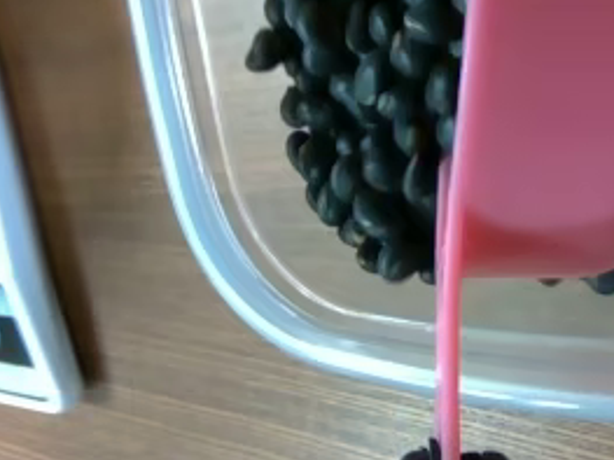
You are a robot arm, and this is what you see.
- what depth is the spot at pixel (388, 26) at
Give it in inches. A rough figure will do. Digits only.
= 6
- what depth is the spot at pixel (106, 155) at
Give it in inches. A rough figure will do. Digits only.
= 12
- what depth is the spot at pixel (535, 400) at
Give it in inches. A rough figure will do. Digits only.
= 5
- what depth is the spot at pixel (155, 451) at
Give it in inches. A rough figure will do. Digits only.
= 13
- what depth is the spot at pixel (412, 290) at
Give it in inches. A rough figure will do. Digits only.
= 6
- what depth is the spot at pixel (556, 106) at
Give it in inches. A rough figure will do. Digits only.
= 3
